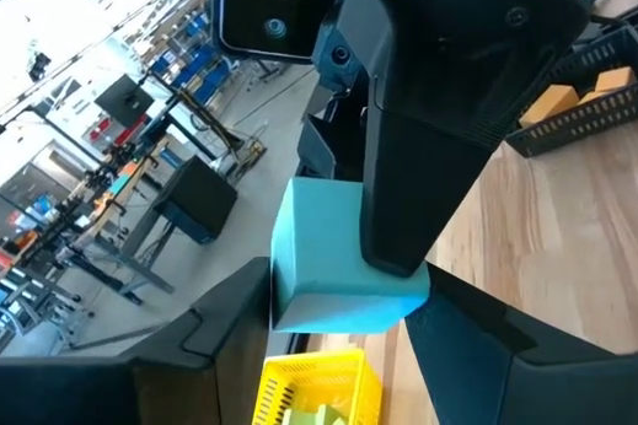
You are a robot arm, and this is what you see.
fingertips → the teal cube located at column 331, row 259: 0.029 meters
